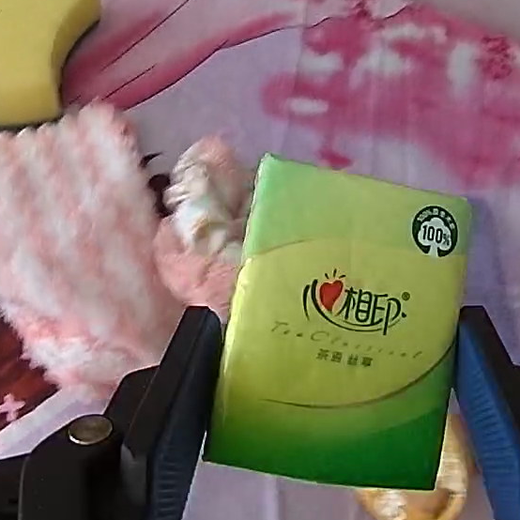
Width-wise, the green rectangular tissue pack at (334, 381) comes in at 0.04 meters.
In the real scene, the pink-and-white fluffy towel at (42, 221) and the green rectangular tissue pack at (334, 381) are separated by 0.15 meters, point to point.
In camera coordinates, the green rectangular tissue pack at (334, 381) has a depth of 0.10 meters.
